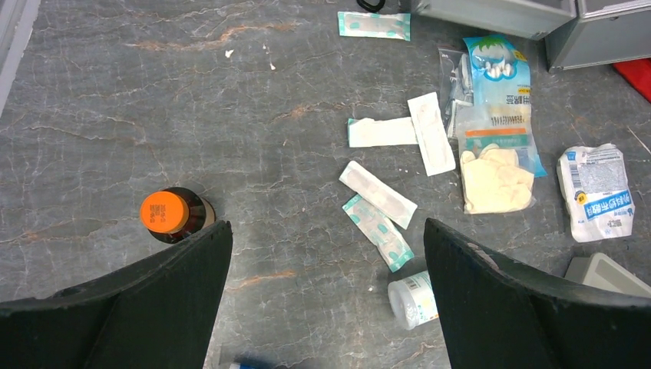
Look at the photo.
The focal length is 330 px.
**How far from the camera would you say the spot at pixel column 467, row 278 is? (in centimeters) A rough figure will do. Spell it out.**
Ten centimetres.

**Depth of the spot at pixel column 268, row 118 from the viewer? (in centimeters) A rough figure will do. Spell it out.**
Thirty-five centimetres.

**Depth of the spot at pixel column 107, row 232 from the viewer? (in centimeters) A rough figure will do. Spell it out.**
Thirty centimetres.

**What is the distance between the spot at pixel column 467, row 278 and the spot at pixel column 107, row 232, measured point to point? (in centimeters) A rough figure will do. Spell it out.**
Thirty-two centimetres.

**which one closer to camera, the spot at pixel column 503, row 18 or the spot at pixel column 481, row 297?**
The spot at pixel column 481, row 297.

